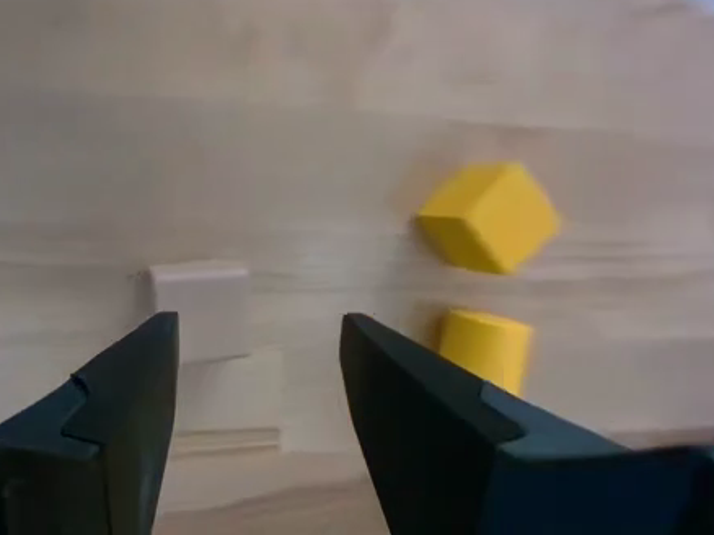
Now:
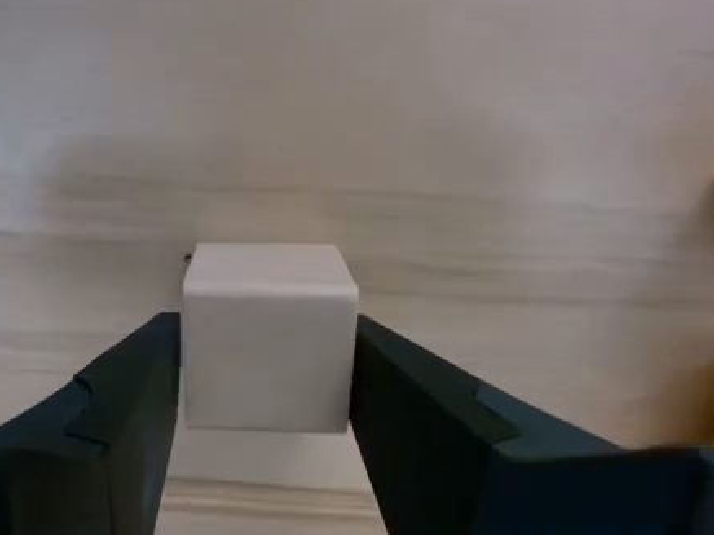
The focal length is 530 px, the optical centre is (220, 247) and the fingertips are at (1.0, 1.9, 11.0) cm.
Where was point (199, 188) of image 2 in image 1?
[143, 232]
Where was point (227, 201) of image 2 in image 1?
[160, 239]
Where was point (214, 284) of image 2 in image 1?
[176, 275]
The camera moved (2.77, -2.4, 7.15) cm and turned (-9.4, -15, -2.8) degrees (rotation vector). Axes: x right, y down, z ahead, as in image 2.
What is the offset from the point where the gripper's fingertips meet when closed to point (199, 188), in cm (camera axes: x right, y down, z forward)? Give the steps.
In image 1: (143, 232)
Lens distortion: small
With the camera's turn undone = (143, 232) rotated by (9.4, 15, 2.8) degrees = (286, 143)
Shift in x = 286 - 199 = 87 px
Pixels from centre = 286 - 220 = 66 px
Depth = (focal length * move right - pixels from centre * move ahead) / shift = (530 * 2.77 - 66 * 7.15) / 87 = (1468.1 - 471.9) / 87 = 996.2 / 87 = 11.5 cm
Right of the camera = (x - centre x) * depth / focal length = (199 - 220) * 11.5 / 530 = -0.5 cm
Down from the camera = (y - centre y) * depth / focal length = (188 - 247) * 11.5 / 530 = -1.3 cm
Offset = (right, down, depth) - fingertips = (-0.5, -1.3, 11.5) - (1.0, 1.9, 11.0) = (-1.5, -3.2, 0.5) cm
Between the fingers? no
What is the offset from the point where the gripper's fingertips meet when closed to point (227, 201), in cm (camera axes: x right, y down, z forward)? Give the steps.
In image 1: (160, 239)
Lens distortion: small
With the camera's turn undone = (160, 239) rotated by (9.4, 15, 2.8) degrees = (303, 151)
Shift in x = 303 - 227 = 76 px
Pixels from centre = 303 - 220 = 83 px
Depth = (focal length * move right - pixels from centre * move ahead) / shift = (530 * 2.77 - 83 * 7.15) / 76 = (1468.1 - 593.45) / 76 = 874.65 / 76 = 11.5 cm
Right of the camera = (x - centre x) * depth / focal length = (227 - 220) * 11.5 / 530 = 0.2 cm
Down from the camera = (y - centre y) * depth / focal length = (201 - 247) * 11.5 / 530 = -1.0 cm
Offset = (right, down, depth) - fingertips = (0.2, -1.0, 11.5) - (1.0, 1.9, 11.0) = (-0.8, -2.9, 0.5) cm
Between the fingers? no
